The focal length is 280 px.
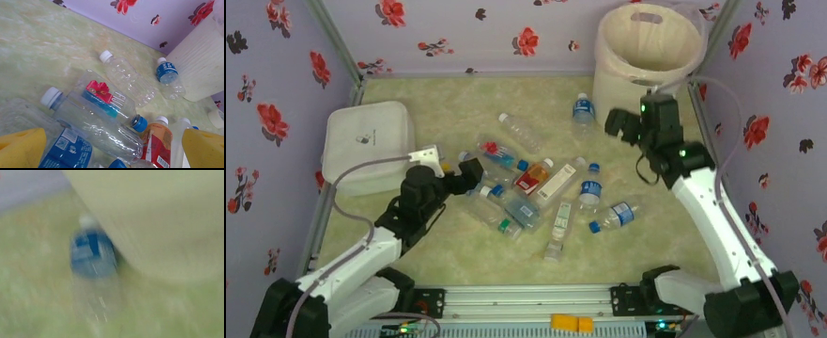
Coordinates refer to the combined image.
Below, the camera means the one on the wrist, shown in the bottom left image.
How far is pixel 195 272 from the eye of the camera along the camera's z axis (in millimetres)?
338

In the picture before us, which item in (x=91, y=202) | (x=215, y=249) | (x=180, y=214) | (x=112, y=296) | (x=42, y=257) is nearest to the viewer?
(x=180, y=214)

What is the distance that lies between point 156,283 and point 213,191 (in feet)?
0.679

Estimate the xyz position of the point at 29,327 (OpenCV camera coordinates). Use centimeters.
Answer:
(-12.3, 11.0, 41.6)

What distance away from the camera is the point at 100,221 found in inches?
11.92

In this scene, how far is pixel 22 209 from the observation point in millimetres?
548

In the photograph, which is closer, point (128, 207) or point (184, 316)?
point (128, 207)

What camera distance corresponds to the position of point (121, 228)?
0.901 feet

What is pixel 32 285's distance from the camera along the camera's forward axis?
0.451 metres

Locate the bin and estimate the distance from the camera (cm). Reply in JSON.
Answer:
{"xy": [185, 188], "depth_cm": 19.6}

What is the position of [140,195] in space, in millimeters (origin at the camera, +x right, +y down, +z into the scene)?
(22, -44, 207)

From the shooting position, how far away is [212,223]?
24.1 cm

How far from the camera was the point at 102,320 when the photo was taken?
0.386 meters

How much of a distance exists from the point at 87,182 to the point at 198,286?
229 millimetres

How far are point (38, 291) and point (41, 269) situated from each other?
0.127 ft

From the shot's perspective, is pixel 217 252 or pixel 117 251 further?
pixel 117 251

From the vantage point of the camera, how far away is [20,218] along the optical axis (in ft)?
1.755

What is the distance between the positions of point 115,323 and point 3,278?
8.69 inches
